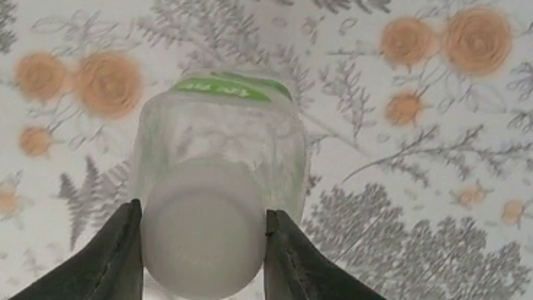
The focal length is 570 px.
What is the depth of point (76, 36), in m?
0.334
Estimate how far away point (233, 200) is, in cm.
14.0
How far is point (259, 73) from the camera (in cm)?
33.5
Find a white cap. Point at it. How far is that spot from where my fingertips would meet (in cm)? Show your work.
Where the fingertips would meet: pixel (207, 220), depth ≈ 14.9 cm
White cap: pixel (203, 225), depth ≈ 13.9 cm
Forward = object depth - fingertip depth = 13.9 - 14.9 = -1.0 cm
Right of the fingertips ≈ -0.1 cm
Down from the fingertips ≈ 0.0 cm
Straight-line distance = sqrt(forward^2 + right^2 + down^2) = sqrt((-1.0)^2 + (-0.1)^2 + 0.0^2) = 1.0 cm
